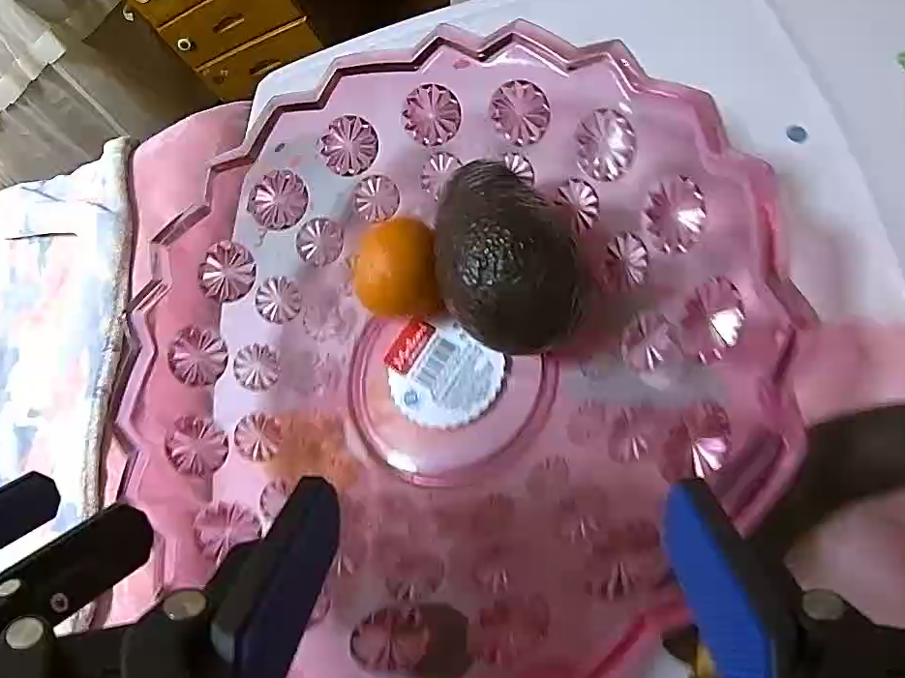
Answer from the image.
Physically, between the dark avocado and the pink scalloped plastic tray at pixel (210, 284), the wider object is the pink scalloped plastic tray.
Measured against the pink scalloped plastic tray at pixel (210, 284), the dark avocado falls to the right in the image.
